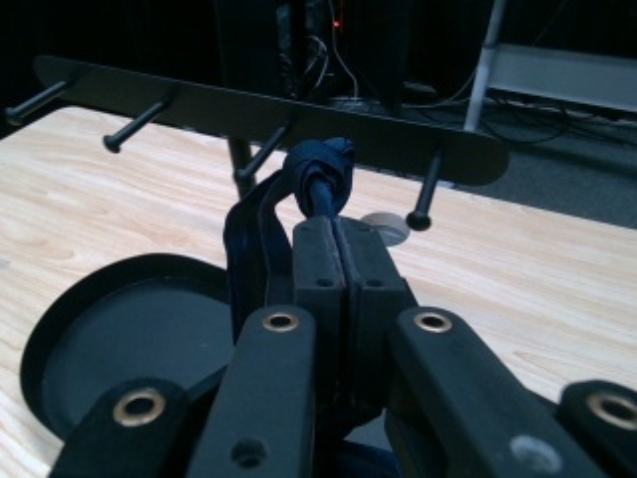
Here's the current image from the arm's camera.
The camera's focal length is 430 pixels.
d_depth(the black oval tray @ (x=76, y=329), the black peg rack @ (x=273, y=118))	14.3 centimetres
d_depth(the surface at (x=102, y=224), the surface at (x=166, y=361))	12.4 centimetres
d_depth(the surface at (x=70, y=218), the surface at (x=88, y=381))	14.3 centimetres
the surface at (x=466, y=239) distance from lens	39.3 centimetres
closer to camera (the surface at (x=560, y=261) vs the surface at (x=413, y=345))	the surface at (x=413, y=345)
